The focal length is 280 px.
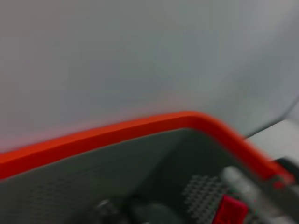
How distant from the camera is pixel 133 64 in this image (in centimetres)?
26.5

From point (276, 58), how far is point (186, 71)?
0.22m

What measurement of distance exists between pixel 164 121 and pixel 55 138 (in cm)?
12.4

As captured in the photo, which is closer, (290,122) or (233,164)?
(233,164)

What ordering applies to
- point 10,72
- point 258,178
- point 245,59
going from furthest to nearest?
1. point 245,59
2. point 258,178
3. point 10,72

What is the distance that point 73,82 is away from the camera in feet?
0.78

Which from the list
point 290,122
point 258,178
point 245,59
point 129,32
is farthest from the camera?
point 290,122

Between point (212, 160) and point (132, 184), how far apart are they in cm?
11.1

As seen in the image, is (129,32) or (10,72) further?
(129,32)

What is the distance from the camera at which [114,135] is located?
0.968 ft

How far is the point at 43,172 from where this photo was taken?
0.26 meters

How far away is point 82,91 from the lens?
9.83 inches

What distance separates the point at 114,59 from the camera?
0.25 meters

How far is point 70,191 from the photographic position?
311mm

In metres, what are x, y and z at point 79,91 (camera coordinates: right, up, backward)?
(-0.058, 0.020, -0.248)

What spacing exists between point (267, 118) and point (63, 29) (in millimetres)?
577

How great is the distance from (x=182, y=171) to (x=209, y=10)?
220mm

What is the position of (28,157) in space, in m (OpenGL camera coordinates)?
(-0.099, -0.037, -0.242)

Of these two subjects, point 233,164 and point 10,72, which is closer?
point 10,72

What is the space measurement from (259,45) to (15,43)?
318 millimetres

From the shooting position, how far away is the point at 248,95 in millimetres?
487

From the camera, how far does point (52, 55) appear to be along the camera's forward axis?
0.693 feet

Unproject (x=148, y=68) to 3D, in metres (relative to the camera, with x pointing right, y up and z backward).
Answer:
(0.002, 0.045, -0.281)
